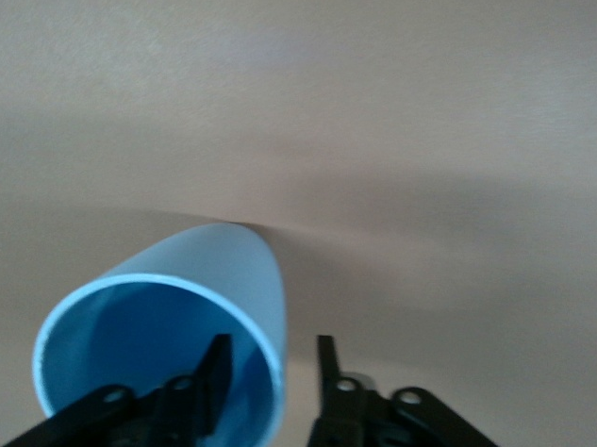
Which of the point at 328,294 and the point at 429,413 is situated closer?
the point at 429,413

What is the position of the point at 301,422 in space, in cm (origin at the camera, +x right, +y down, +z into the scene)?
(0.2, 13.1, 23.8)

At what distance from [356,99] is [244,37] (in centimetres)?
6.3

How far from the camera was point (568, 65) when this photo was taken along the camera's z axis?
0.178 m

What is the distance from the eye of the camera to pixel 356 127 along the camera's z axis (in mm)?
189

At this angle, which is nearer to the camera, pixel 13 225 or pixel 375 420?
pixel 375 420

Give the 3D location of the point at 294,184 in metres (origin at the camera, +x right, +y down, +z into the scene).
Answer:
(-0.002, -0.021, 0.197)

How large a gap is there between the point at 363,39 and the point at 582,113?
4.64 inches

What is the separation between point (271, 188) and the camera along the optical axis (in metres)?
0.198

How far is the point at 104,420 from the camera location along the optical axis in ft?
0.328

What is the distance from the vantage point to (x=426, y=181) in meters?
0.195

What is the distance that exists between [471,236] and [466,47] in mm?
98

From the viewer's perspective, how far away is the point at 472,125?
0.187 m

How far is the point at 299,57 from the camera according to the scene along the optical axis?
181mm

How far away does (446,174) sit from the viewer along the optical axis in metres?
0.194

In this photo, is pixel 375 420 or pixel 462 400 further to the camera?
pixel 462 400

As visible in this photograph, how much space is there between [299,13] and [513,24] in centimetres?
10.3
